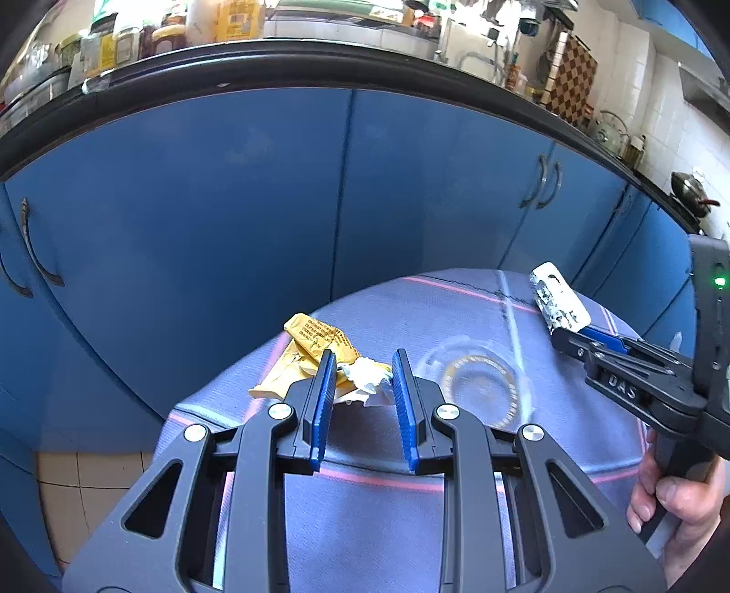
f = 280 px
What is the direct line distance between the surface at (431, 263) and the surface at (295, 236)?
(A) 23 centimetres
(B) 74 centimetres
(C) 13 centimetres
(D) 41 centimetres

A

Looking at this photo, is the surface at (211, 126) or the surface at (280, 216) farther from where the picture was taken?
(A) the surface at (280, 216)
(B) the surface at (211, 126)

A

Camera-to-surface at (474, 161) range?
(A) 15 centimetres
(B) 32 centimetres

B

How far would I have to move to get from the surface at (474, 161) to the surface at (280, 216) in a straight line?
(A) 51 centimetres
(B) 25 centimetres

B

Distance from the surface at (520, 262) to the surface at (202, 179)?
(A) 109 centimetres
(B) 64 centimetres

B

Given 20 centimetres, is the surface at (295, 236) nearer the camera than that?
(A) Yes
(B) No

B

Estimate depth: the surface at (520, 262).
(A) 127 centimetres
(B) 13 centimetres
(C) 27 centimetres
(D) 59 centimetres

D

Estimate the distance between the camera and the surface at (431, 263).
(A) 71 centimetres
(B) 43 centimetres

B

